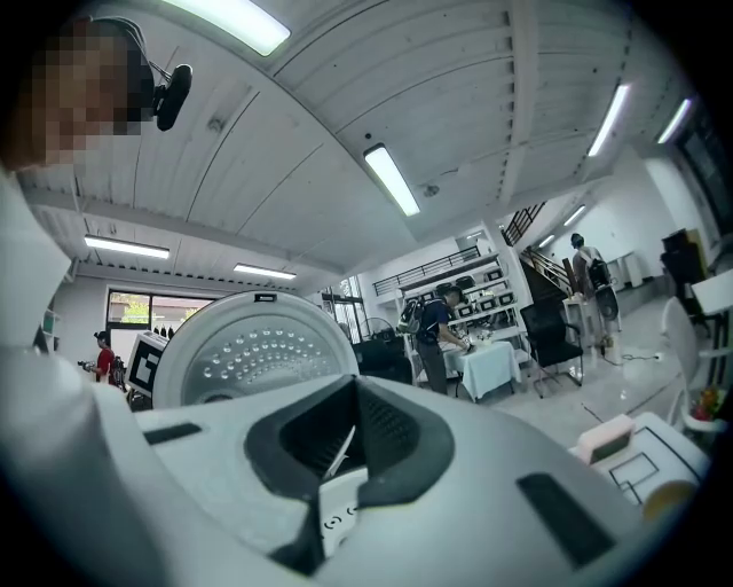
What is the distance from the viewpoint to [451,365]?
1940 mm

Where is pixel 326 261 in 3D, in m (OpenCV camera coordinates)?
(-0.655, -0.677, 3.763)

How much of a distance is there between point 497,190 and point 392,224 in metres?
2.019

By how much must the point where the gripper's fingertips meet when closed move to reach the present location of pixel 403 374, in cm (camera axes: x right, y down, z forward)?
(27.8, 41.8, 81.8)

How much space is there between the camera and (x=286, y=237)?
260.0cm

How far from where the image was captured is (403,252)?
141.52 inches

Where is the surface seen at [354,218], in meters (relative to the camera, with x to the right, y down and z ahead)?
(-0.033, -1.134, 2.525)

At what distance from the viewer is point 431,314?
6.109 ft

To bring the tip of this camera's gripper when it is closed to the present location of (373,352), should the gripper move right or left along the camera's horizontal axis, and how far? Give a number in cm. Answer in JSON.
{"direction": "right", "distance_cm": 10.8}

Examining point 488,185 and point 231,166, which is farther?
point 488,185

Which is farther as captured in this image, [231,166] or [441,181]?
[441,181]

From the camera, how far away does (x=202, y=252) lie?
224.5 centimetres

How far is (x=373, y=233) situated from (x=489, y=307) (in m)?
2.330

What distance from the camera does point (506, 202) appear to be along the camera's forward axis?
2377 millimetres

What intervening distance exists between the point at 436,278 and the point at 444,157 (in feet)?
6.296

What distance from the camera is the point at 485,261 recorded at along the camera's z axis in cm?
256.7

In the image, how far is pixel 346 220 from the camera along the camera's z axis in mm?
2533

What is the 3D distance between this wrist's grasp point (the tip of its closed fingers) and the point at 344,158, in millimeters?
1766

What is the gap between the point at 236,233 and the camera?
214.2 centimetres

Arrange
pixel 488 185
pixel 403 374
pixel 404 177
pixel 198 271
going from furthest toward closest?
1. pixel 198 271
2. pixel 488 185
3. pixel 404 177
4. pixel 403 374

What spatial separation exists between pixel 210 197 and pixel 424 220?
3246mm

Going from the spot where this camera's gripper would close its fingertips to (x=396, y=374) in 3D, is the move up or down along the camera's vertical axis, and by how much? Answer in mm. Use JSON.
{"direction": "down", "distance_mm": 416}

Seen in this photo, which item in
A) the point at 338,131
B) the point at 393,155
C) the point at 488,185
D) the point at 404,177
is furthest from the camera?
the point at 488,185

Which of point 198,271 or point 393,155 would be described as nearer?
point 393,155

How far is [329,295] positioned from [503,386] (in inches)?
167.18

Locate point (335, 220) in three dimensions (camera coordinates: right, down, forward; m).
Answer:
(-0.324, -1.080, 2.481)

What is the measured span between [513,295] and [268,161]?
362.4cm
